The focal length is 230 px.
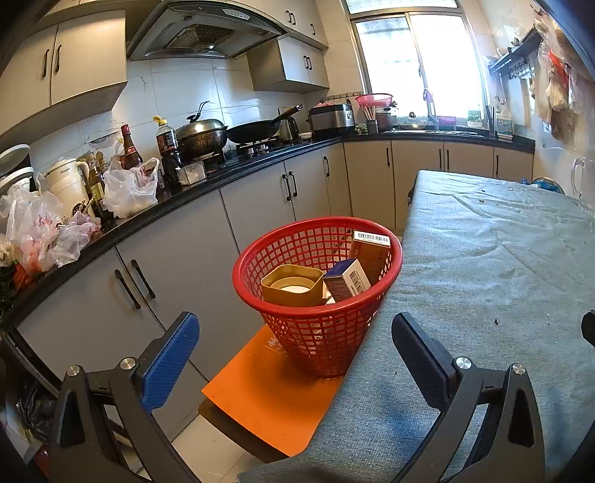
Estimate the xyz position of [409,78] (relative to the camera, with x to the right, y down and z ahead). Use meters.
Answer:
(1.007, -1.498, 1.420)

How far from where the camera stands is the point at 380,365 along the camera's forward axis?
5.32 inches

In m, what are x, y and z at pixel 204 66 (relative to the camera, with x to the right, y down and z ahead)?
(-0.576, -1.144, 1.014)

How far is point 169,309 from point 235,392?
41.9cm

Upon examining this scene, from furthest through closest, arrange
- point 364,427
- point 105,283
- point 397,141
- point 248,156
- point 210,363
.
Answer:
point 397,141, point 248,156, point 210,363, point 105,283, point 364,427

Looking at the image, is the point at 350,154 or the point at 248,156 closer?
the point at 248,156

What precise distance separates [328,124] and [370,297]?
160.1 cm

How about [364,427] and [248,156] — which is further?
[248,156]

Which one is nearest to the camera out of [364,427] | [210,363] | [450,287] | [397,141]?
[364,427]

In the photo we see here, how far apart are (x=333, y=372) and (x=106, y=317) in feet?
1.877

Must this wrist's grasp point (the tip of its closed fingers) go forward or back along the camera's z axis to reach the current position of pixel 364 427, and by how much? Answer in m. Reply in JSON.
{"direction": "back", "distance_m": 0.033}

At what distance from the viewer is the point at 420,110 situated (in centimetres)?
150.8

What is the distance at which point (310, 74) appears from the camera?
1.479 m

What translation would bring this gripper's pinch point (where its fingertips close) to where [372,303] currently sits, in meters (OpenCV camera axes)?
(0.076, 0.021, 0.083)

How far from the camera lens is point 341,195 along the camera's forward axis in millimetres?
1567

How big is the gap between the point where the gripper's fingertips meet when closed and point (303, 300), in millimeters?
107

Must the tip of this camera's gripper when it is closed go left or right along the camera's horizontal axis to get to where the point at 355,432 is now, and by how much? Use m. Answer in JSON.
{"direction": "right", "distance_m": 0.034}

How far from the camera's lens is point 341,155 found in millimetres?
1515

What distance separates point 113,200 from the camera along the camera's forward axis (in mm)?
481

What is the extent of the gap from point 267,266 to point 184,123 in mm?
1155

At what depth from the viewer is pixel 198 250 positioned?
680 millimetres

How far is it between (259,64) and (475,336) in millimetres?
1854

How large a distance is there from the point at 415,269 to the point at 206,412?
0.400 m

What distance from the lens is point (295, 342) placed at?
0.255 meters

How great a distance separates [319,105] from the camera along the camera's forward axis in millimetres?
1465

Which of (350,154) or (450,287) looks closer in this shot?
(450,287)

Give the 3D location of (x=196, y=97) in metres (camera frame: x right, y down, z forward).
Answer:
(-0.592, -0.894, 1.049)
